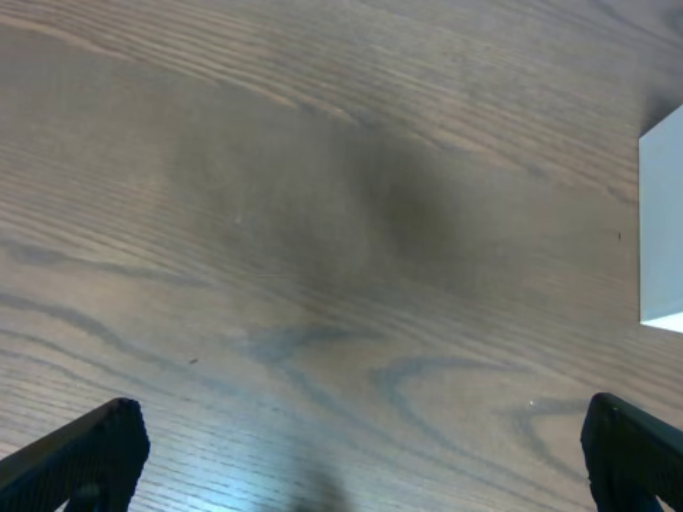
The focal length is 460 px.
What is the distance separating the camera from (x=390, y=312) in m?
0.375

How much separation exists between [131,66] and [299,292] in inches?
10.20

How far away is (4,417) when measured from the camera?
329 millimetres

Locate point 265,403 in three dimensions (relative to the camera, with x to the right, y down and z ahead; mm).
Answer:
(-57, 110, 346)

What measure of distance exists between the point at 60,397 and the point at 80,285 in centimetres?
8.3

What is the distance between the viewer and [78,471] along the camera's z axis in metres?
0.075

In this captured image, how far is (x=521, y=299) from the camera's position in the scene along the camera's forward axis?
38.7 cm

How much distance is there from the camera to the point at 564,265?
400mm

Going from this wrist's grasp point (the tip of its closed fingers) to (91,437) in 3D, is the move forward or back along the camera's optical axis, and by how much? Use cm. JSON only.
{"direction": "back", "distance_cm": 1.7}

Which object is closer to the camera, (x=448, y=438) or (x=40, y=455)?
(x=40, y=455)

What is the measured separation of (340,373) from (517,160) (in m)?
0.254

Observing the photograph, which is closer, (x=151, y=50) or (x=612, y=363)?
(x=612, y=363)

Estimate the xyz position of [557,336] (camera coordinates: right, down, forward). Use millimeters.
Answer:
(181, 67, 380)

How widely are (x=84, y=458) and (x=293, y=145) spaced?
0.359 metres

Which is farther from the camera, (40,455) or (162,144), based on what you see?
(162,144)

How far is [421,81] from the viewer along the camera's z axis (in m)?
0.444

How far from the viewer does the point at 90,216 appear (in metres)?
0.376

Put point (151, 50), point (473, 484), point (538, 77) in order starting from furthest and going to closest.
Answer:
point (538, 77), point (151, 50), point (473, 484)

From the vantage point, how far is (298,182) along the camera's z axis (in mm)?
401

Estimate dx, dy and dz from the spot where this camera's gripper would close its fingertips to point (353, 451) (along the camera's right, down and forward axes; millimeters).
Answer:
(7, 111, 246)

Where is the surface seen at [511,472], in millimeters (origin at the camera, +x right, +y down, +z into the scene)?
(130, 165, 346)

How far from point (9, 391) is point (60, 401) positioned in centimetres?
3.6

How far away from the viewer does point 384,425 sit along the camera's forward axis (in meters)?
0.349

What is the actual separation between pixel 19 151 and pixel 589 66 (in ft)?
1.777

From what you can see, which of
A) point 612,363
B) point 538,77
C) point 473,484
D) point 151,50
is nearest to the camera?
point 473,484

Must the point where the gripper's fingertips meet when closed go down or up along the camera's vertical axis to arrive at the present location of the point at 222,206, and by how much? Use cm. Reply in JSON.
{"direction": "up", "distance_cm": 7.5}

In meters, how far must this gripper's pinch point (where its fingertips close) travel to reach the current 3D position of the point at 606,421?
0.049
